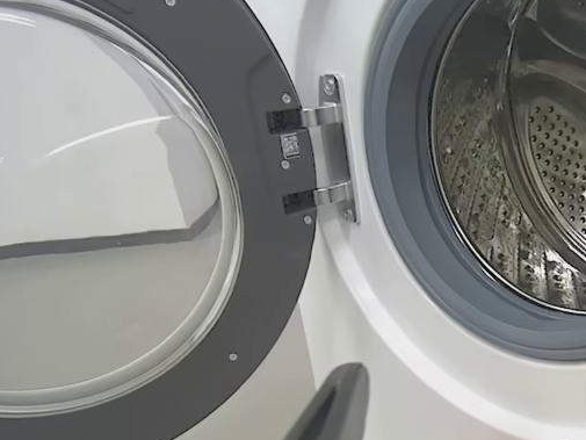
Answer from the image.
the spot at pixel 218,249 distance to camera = 21.7 in
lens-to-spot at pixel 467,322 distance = 20.7 in
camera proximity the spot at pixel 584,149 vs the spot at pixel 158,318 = the spot at pixel 158,318
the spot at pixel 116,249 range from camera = 20.2 in
